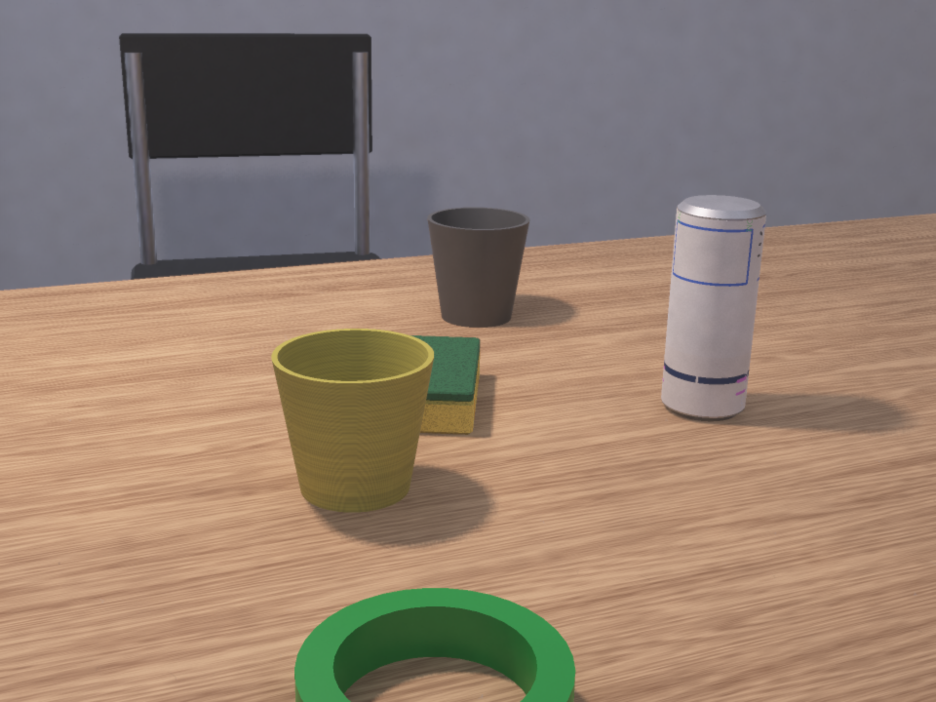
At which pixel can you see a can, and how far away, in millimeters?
[712,306], 674 millimeters

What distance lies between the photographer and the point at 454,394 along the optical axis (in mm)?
666

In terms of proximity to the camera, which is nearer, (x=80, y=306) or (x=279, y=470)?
(x=279, y=470)

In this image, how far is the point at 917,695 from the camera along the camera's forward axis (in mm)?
445

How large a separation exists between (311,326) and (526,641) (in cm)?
47.4

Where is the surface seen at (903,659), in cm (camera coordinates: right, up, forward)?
(18.1, -12.8, 46.7)

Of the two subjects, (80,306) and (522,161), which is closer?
(80,306)

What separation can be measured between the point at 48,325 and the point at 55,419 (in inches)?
7.58

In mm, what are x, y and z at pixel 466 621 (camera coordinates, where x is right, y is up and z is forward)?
(-1, -110, 455)

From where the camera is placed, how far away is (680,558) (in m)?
0.543

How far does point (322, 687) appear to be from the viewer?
1.322ft

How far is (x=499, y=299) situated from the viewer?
86.4 cm

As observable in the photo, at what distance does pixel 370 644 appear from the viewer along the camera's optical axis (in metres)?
0.448

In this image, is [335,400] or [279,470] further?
[279,470]

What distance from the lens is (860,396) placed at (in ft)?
2.457

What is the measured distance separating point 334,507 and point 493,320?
32.1 centimetres

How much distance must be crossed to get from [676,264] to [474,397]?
0.147 meters

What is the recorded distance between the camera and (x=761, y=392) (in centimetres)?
75.2
